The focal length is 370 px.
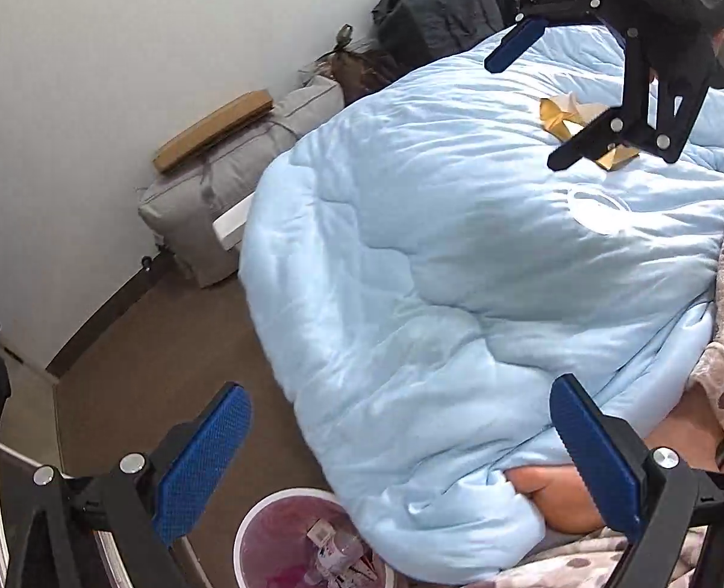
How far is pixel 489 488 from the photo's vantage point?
0.248 meters

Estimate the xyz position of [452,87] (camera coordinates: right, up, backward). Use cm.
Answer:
(13.2, 31.7, -49.1)

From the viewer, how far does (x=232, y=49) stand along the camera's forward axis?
3.242 ft

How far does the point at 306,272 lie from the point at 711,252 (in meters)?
0.500

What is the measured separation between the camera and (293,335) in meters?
0.409

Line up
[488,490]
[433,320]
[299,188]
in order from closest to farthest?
1. [488,490]
2. [433,320]
3. [299,188]

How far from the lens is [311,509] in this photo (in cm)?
54.4

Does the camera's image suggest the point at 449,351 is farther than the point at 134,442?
No

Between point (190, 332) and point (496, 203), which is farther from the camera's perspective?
point (190, 332)

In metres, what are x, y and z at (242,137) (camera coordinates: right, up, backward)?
(-0.353, 0.442, -0.960)

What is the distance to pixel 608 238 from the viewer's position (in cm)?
30.5

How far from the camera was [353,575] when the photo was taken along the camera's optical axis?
548mm

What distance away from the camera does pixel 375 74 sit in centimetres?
115.7

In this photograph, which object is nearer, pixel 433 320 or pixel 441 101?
pixel 433 320

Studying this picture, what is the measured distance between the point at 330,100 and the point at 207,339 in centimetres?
82.6

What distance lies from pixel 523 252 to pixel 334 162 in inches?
12.12

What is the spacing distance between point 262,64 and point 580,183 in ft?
3.807

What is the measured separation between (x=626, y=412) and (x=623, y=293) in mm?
115

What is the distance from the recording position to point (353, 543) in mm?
532

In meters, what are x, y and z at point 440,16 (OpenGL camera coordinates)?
(0.251, 0.994, -1.033)

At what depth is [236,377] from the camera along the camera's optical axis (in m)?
0.993

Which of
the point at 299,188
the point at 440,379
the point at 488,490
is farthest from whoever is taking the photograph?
the point at 299,188

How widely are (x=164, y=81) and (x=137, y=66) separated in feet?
0.379
